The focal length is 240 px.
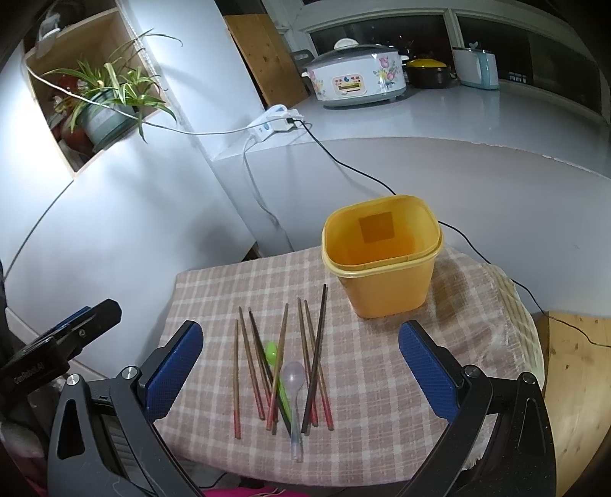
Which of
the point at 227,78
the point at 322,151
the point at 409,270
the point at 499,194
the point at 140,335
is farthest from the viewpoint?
the point at 227,78

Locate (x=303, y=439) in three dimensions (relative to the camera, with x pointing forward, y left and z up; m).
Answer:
(0.243, -0.004, -0.248)

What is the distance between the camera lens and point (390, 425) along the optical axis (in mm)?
221

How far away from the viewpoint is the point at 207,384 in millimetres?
341

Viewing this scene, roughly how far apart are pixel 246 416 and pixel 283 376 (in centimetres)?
9.0

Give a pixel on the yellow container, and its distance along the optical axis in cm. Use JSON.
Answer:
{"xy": [382, 263], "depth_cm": 23.3}

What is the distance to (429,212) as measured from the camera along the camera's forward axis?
0.841 feet

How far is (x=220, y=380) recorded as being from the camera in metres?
0.342

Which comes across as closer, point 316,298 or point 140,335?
point 316,298

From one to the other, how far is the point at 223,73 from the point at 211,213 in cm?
43.5

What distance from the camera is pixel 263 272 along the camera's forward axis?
48.1 cm

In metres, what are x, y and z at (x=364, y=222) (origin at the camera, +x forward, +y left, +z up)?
(0.328, -0.091, 0.044)

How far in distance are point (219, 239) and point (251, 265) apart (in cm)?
21.4

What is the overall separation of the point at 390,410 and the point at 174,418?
14.26 inches

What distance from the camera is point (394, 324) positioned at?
0.317 meters

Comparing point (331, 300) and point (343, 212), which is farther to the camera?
point (331, 300)

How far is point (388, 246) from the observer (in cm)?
35.1

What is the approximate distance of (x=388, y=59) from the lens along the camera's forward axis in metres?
0.390
